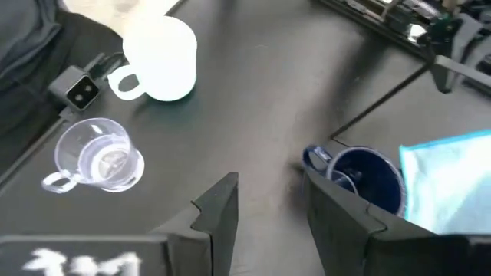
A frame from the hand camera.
Is the statement 'the thin black post at [397, 88] is to the left of the gripper, as the camera sees it' true or false?
false

Which side of the gripper, right or left, faces toward the navy mug at [362, 165] in the camera image?
right

To separate the thin black post at [397, 88] from the gripper, is it good advice to move the thin black post at [397, 88] toward the camera image's right?
yes

